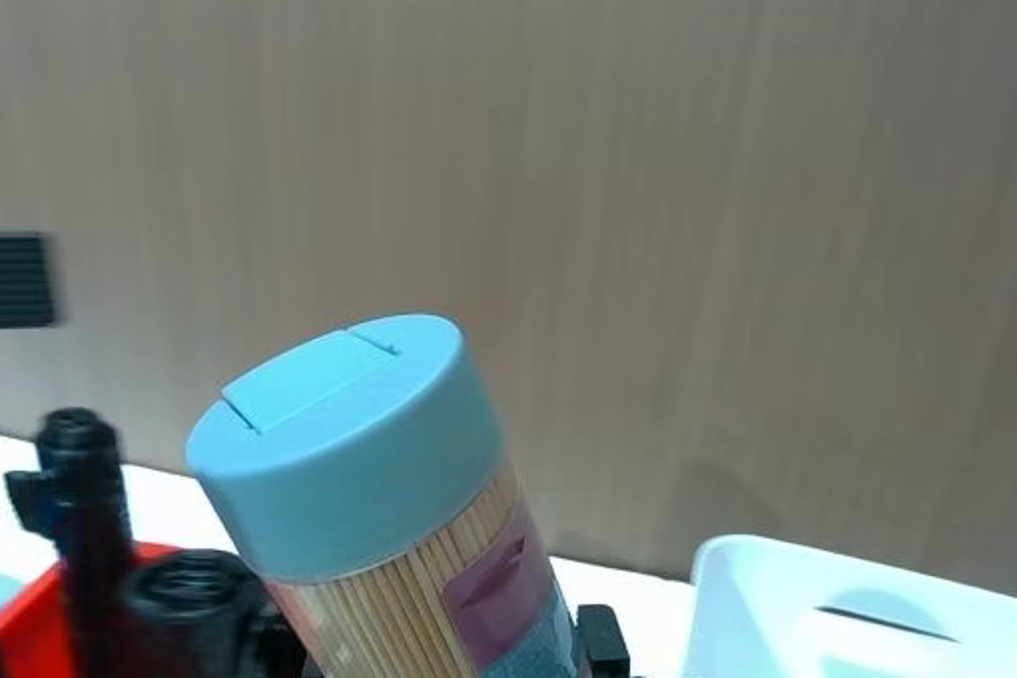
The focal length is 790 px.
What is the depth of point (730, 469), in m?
0.503
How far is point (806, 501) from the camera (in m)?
0.497
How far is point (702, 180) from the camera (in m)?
0.433
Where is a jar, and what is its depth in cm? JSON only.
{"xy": [351, 465], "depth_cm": 10.1}
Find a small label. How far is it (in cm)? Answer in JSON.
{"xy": [505, 605], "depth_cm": 11.9}
